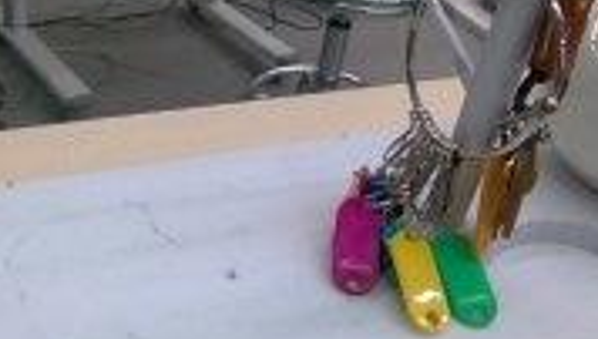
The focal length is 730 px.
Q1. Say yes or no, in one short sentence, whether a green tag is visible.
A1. Yes, a green tag is visible.

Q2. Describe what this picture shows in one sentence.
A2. A large metal ring holding keys and colourful plastic tags hangs around a slanted grey post above a white surface.

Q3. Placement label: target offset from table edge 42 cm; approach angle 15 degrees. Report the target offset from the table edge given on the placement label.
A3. 42 cm

Q4. What's the z-distance of the keys at (424, 250) from the camera (millimeters)? Leave out the unit.
A4. 339

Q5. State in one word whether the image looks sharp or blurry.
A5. Blurry

Q6. distance camera the point at (502, 82)
I need it in millimeters. Leave out the unit.
A6. 321

